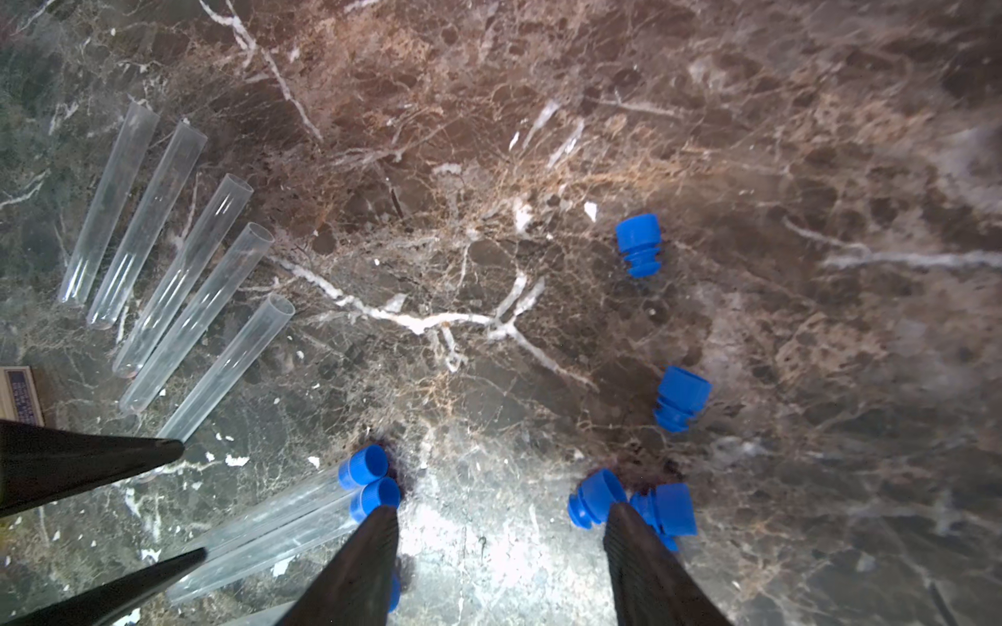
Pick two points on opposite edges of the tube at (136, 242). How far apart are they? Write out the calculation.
Actual size ≈ 15.5 cm
Edge pixels: (94, 327), (193, 129)
Size in the image = √((193 - 94)² + (327 - 129)²) = 221 px
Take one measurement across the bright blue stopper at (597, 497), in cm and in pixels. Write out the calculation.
Actual size ≈ 2.3 cm
Edge pixels: (572, 522), (617, 479)
Size in the image = √((617 - 572)² + (522 - 479)²) = 62 px
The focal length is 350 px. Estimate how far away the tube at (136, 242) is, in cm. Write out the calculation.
Depth = focal length × actual size / size in the image = 350 × 15.5 / 221 = 24.5 cm
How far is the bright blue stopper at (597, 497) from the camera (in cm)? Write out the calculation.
Depth = focal length × actual size / size in the image = 350 × 2.3 / 62 = 13.0 cm
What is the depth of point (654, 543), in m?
0.08
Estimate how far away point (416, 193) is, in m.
0.18
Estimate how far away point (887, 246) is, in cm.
11.9
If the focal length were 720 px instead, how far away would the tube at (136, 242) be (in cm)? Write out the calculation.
Depth = focal length × actual size / size in the image = 720 × 15.5 / 221 = 50.5 cm
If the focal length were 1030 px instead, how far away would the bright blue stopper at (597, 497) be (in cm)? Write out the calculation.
Depth = focal length × actual size / size in the image = 1030 × 2.3 / 62 = 38.2 cm
